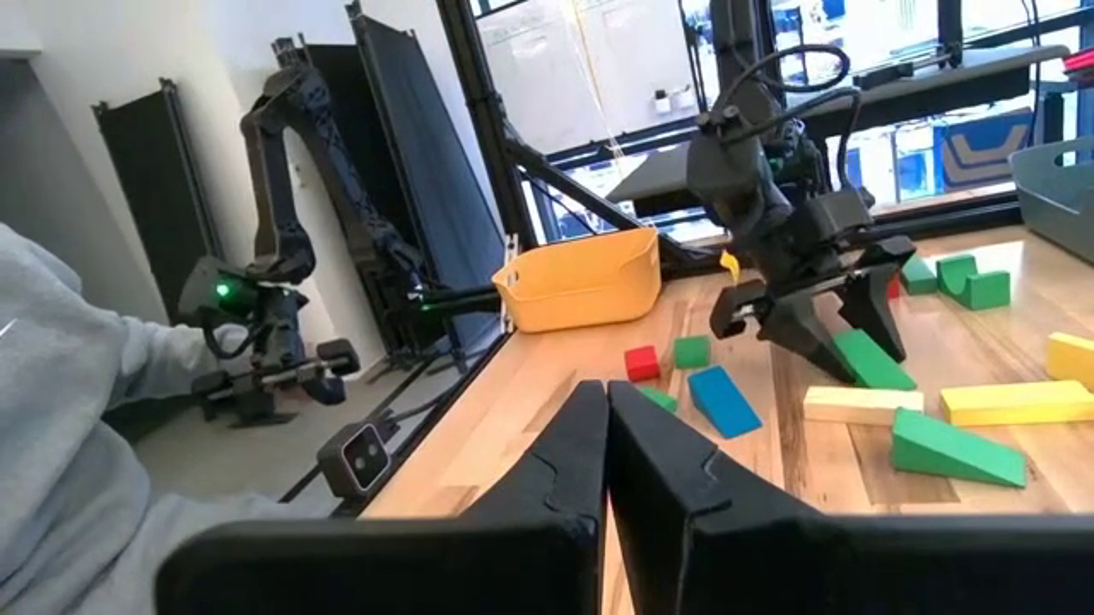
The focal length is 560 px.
Q1. What's the as-the-crow-flies distance from the green block at (941, 450) to the narrow yellow wooden bar block at (838, 404)? Use millimeters.
A1. 75 mm

Q2. Width across the green block at (941, 450), please. Use millimeters.
A2. 28 mm

